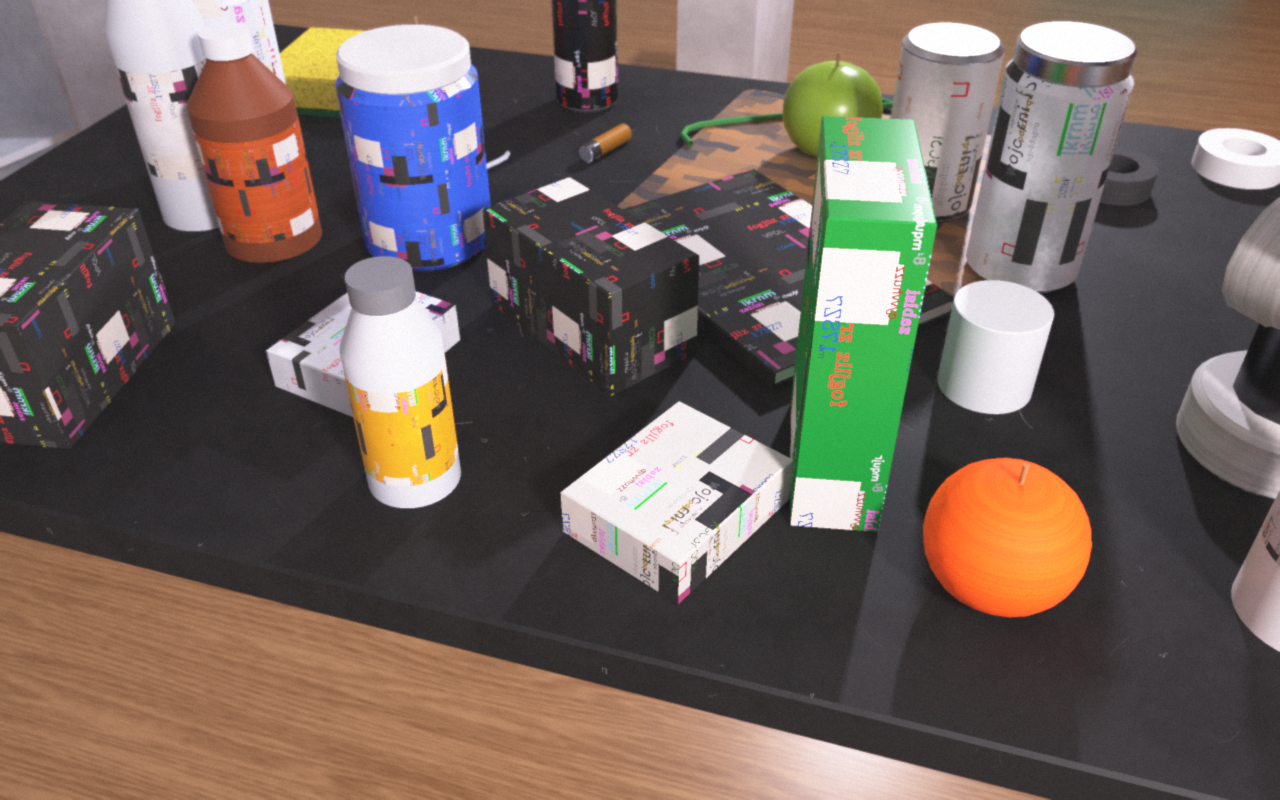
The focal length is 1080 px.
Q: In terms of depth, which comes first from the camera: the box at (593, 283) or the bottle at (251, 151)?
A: The box.
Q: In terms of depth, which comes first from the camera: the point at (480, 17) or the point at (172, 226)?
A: The point at (172, 226).
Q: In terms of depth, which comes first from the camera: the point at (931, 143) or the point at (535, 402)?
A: The point at (535, 402).
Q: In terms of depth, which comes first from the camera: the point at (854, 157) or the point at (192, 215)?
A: The point at (854, 157).
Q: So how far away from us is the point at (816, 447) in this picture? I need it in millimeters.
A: Approximately 504 mm.
